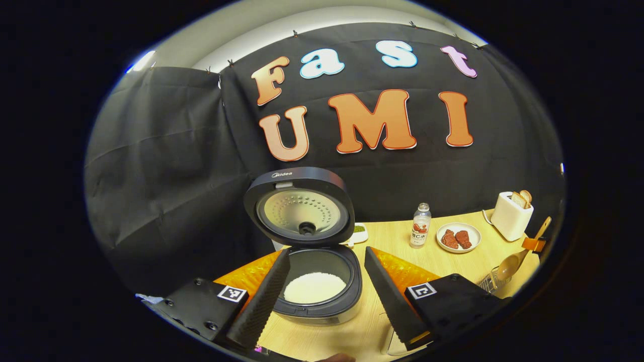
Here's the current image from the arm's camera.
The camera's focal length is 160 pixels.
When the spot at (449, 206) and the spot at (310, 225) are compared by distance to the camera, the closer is the spot at (310, 225).
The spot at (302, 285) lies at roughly 37.7 cm from the camera.
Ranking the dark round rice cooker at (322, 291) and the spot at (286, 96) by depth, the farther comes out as the spot at (286, 96).
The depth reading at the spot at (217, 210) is 71.5 cm.
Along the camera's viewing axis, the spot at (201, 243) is 57.5 cm out.
